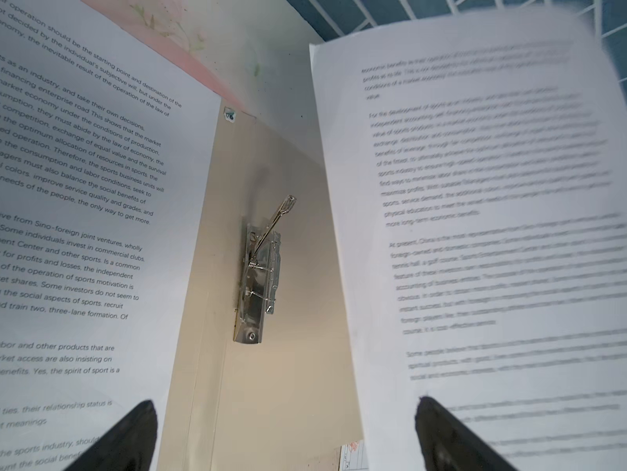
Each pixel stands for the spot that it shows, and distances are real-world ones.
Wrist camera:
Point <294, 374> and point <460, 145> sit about 232 mm from each other.
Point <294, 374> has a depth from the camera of 264 mm.
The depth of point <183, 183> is 201 mm.
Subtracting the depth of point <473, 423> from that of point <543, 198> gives 23 mm.
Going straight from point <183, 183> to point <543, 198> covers 232 mm.
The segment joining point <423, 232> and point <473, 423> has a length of 94 mm.
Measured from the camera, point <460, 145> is 165 mm away.
